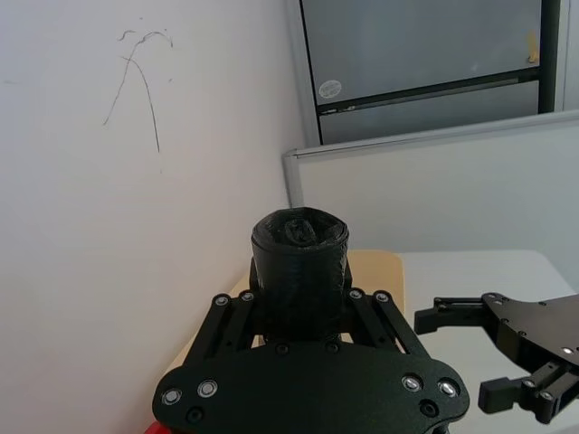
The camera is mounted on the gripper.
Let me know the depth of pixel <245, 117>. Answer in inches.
27.0 inches

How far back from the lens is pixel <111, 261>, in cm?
35.6 centimeters

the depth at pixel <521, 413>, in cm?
35.5 centimeters

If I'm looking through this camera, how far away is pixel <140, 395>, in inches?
14.7 inches

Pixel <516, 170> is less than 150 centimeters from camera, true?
yes

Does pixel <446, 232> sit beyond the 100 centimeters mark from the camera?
no

